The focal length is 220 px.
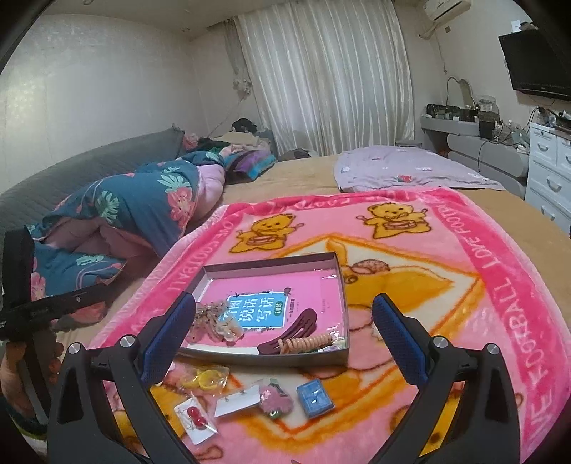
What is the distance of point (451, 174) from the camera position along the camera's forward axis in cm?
72.1

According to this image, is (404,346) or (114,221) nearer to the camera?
(404,346)

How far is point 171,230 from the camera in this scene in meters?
0.623

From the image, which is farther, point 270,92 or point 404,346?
point 270,92

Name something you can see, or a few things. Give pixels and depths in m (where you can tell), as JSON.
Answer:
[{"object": "small blue packet", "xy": [315, 397], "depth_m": 0.193}, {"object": "pink fuzzy clip", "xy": [276, 403], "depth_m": 0.191}, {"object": "maroon hair clip", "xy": [294, 330], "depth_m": 0.308}, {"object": "white earring card", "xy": [237, 402], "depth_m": 0.202}, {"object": "peach spiral hair tie", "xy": [309, 343]}]

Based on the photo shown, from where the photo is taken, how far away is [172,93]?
78.23 inches

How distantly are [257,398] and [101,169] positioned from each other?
1.635m

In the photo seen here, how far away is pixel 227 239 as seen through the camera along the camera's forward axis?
667 millimetres

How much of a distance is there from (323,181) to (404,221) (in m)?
0.563

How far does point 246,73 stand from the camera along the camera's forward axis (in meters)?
2.289

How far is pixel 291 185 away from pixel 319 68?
2093 mm

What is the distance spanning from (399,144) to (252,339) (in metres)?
2.752

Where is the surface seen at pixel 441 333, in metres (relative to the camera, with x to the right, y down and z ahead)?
(0.230, 0.145, 0.232)

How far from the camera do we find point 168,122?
197.8 cm

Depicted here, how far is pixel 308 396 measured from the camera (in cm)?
19.6

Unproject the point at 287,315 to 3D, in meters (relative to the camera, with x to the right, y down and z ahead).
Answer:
(0.007, 0.135, 0.348)

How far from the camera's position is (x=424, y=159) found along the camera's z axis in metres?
1.079

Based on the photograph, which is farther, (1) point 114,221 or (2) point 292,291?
(1) point 114,221
